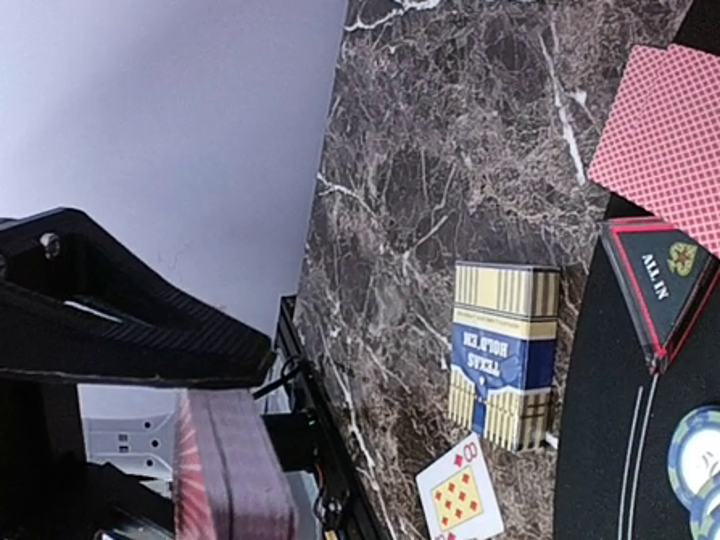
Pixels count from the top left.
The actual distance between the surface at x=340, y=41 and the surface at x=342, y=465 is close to forty-four centimetres.
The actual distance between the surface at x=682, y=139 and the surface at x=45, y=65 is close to fifty-six centimetres.
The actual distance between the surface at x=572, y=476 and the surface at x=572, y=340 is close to six centimetres.
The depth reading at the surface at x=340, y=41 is fifty-eight centimetres.
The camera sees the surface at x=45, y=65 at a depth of forty-eight centimetres.
